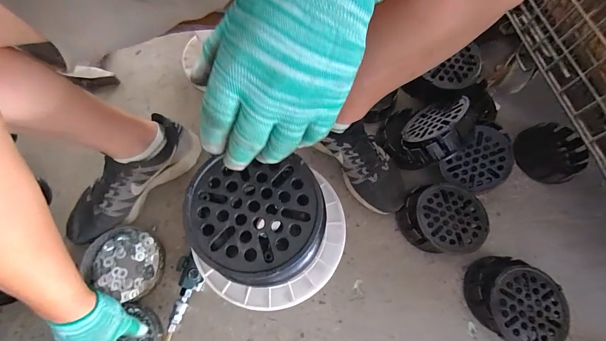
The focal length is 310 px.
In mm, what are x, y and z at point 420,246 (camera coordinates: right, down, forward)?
(223, 144, 592)

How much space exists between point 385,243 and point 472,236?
157mm

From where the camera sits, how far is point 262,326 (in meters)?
0.548

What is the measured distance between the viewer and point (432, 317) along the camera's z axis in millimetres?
560

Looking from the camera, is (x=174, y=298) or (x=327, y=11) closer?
(x=327, y=11)

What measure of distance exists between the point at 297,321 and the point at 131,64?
0.684m

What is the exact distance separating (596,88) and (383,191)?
370mm

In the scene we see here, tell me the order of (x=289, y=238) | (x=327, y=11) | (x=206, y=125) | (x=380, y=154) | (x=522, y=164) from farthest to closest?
(x=522, y=164)
(x=380, y=154)
(x=289, y=238)
(x=206, y=125)
(x=327, y=11)

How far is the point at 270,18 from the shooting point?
176 millimetres

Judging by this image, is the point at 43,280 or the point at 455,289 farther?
the point at 455,289

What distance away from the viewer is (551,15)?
1.832ft

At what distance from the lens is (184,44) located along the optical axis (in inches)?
30.09

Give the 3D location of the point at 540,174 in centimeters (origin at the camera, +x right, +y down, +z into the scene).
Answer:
(50.6, 0.9, 66.1)

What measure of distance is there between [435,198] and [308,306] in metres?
0.312

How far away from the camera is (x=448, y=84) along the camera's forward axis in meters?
0.605

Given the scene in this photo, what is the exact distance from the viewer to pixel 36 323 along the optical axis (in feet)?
1.755

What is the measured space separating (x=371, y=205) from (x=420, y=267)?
0.484 ft

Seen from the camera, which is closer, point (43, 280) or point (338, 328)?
point (43, 280)

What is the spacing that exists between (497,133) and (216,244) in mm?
559

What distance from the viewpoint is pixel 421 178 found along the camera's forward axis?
2.217ft

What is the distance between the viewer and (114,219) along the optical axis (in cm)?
56.4

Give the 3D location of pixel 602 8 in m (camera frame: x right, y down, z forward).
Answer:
(0.453, -0.244, 0.471)

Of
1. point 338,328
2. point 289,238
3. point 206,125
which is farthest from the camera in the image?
point 338,328
